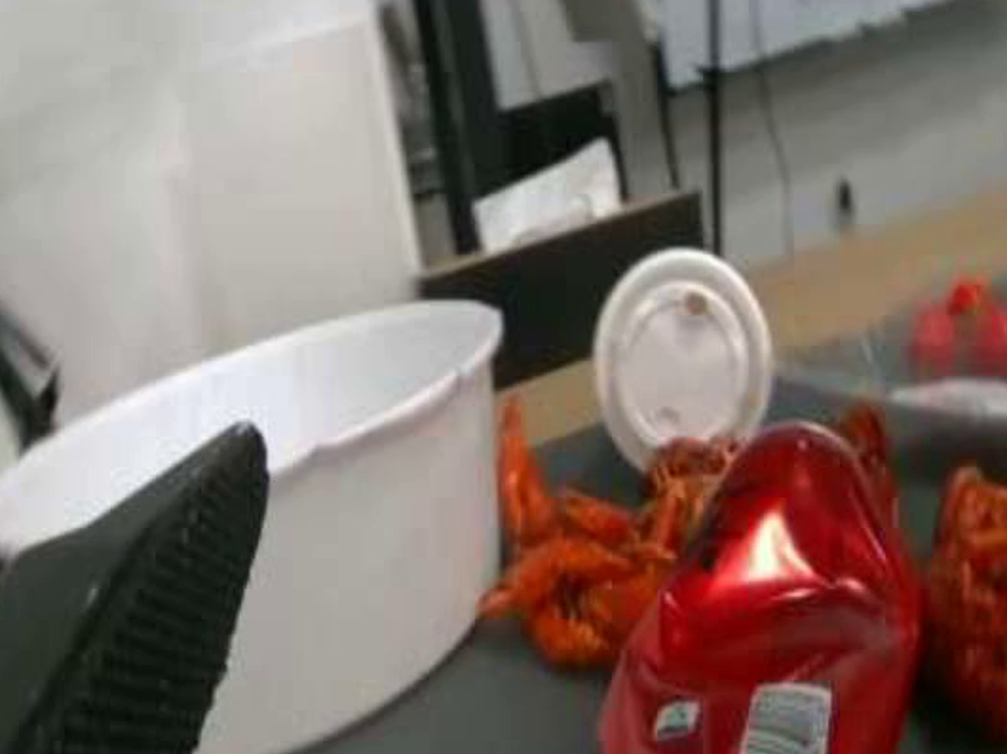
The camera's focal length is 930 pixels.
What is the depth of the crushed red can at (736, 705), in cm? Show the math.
Real size ≈ 7.1 cm
Edges: (616, 678), (897, 742)
Size in pixels = √((897 - 616)² + (742 - 678)²) = 288 px
Depth = focal length × real size / size in pixels = 930 × 7.1 / 288 = 22.9 cm
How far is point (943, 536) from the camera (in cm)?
31.7
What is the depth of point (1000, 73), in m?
2.981
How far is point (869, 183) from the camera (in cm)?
300.6
